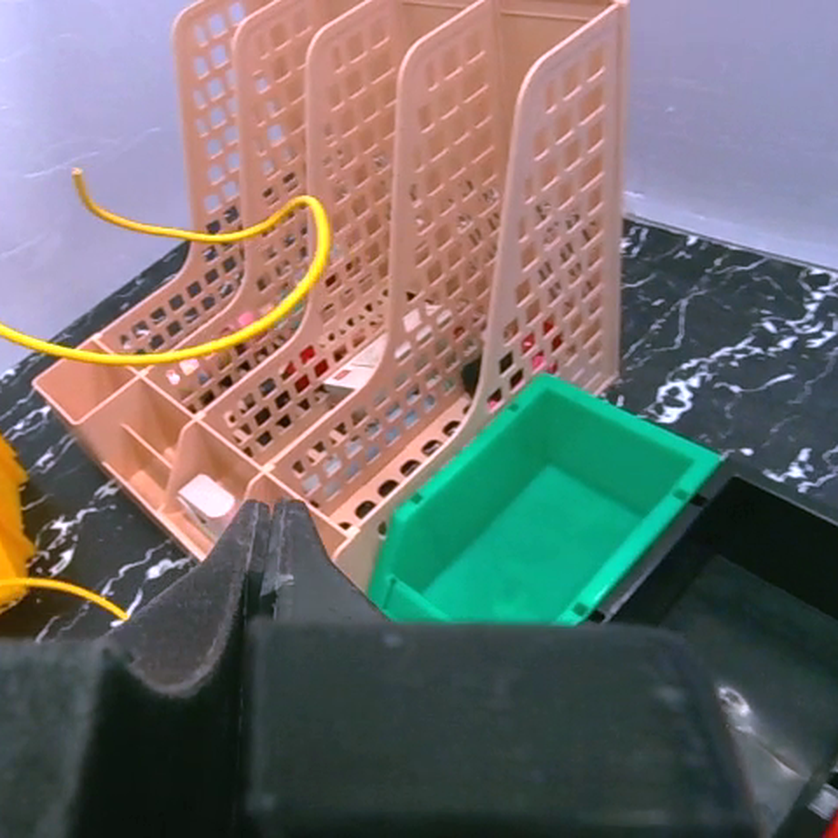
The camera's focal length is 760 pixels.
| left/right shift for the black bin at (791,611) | 28 cm right |
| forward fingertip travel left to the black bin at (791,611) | 11 cm |
